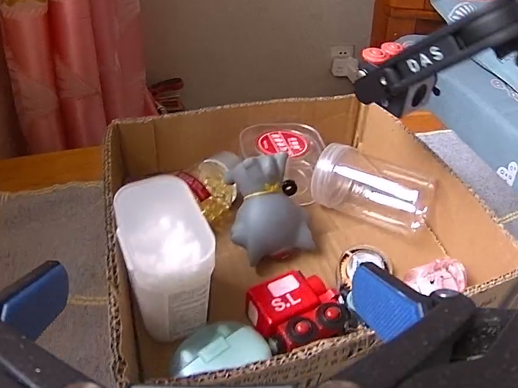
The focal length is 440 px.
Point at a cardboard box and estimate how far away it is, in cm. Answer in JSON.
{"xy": [142, 147], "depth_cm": 38.2}
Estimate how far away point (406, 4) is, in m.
1.077
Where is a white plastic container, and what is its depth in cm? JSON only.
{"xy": [164, 235], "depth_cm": 22.0}
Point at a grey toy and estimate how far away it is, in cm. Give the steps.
Pixel: (268, 224)
Edges: (249, 158), (277, 256)
Size in pixels = √((277 − 249)² + (256 − 158)²) = 102 px
Real size ≈ 7.0 cm
Distance = focal length × real size / size in pixels = 440 × 7.0 / 102 = 30.2 cm
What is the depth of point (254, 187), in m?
0.299
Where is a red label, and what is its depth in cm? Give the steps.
Pixel: (281, 140)
Edges: (258, 138), (308, 147)
Size in pixels = √((308 − 258)² + (147 − 138)²) = 51 px
Real size ≈ 4.3 cm
Distance = focal length × real size / size in pixels = 440 × 4.3 / 51 = 37.1 cm
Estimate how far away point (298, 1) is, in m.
1.221
